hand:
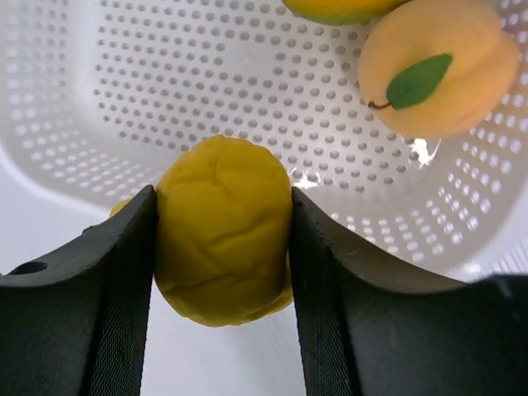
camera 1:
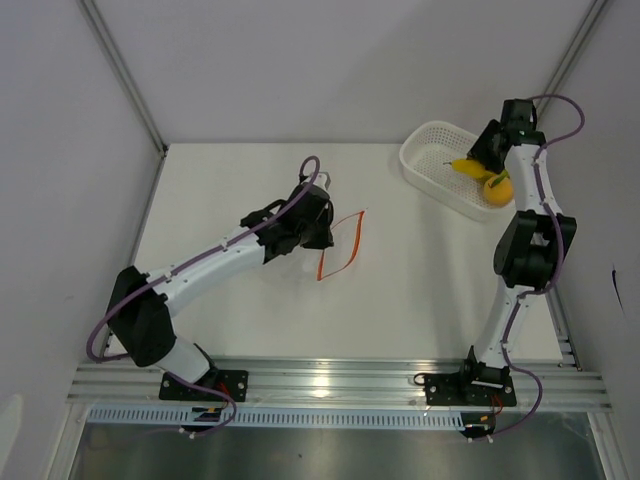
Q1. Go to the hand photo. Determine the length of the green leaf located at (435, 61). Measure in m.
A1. 0.035m

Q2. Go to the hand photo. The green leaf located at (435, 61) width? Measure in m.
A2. 0.017m

